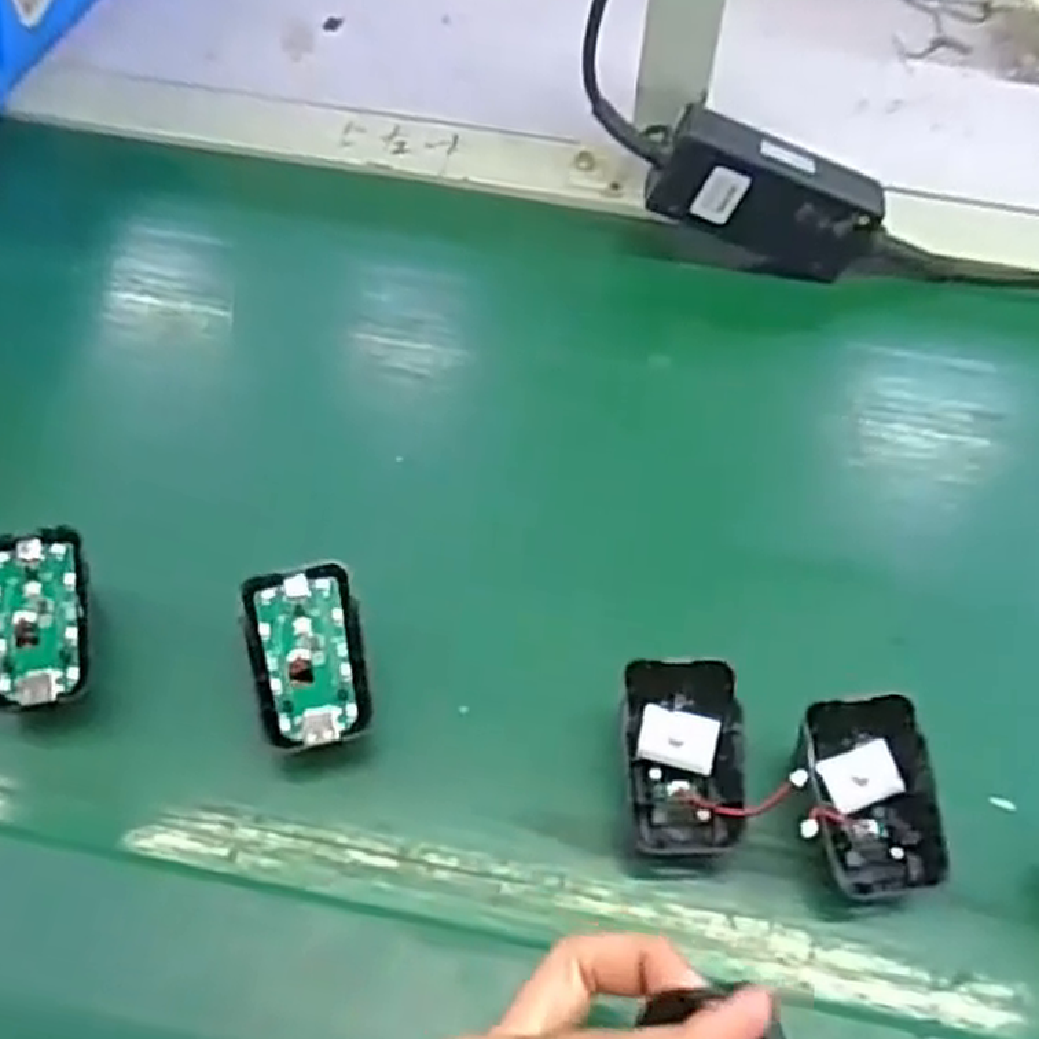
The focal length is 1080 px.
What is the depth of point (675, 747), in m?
0.391
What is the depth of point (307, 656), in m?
0.410
